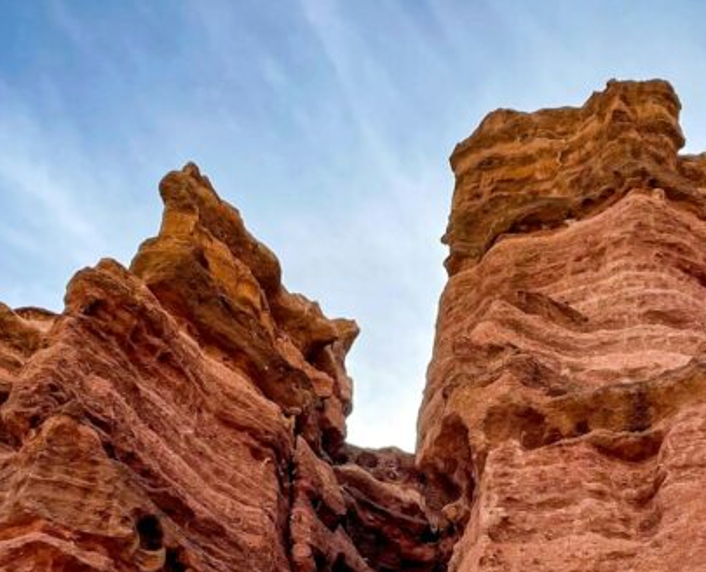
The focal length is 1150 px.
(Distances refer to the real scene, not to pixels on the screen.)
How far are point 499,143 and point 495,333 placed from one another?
16445mm

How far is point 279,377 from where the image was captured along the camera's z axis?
1340 inches

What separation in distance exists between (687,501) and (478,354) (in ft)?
26.6

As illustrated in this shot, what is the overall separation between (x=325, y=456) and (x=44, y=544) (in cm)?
1858

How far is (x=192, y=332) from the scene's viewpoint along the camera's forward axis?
32.3m

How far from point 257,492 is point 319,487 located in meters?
4.55

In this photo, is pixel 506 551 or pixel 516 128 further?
pixel 516 128

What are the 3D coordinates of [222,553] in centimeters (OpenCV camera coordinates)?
(-310, 634, 2679)

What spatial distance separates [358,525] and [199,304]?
32.8ft

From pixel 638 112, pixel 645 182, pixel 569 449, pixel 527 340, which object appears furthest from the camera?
pixel 638 112

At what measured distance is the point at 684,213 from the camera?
3267 centimetres

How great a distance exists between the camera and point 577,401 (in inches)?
901

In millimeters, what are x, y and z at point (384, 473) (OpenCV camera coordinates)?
(1210, 7231, 43781)

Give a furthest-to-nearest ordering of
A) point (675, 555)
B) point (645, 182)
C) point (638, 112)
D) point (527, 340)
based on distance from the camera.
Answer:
point (638, 112), point (645, 182), point (527, 340), point (675, 555)

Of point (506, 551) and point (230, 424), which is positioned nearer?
point (506, 551)

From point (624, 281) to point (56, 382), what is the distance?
46.9 ft

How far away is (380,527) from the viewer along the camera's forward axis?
124 ft

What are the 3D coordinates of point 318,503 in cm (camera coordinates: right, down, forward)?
(-103, 640, 3344)

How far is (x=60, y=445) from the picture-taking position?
77.5 feet

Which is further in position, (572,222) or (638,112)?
(638,112)

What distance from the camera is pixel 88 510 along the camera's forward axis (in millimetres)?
22796

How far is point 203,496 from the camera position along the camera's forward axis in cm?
2763

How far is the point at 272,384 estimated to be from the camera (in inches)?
1333
